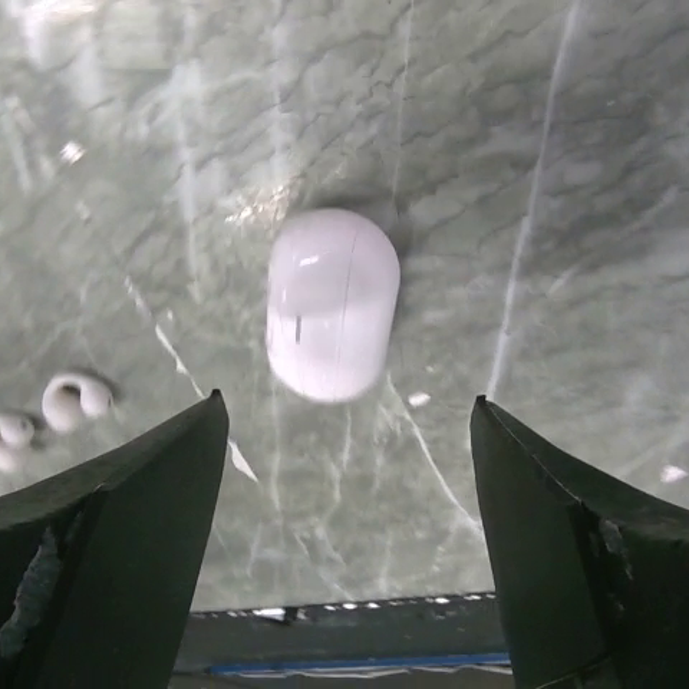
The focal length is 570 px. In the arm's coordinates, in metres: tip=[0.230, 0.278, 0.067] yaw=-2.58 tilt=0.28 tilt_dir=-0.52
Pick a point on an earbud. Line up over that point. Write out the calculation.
Earbud: pixel (76, 398)
Spot straight below the gripper: (363, 345)
Gap right in the image ≈ -0.121 m
Gap up in the image ≈ -0.049 m
Image right, in the arm's axes = (cos(yaw), sin(yaw)) = (cos(-2.58), sin(-2.58)) = (-0.846, -0.533)
Image up, in the arm's axes = (-sin(yaw), cos(yaw)) = (0.533, -0.846)
Move = gap right · image right + gap up · image up = -0.121 · (-0.846, -0.533) + (-0.049) · (0.533, -0.846) = (0.076, 0.106) m
New position = tip + move = (0.230, 0.278) + (0.076, 0.106) = (0.306, 0.384) m
Length of the move = √(0.076² + 0.106²) = 0.130 m
Already lined up (within 0.02 m)? 0.130 ≥ 0.02, so no
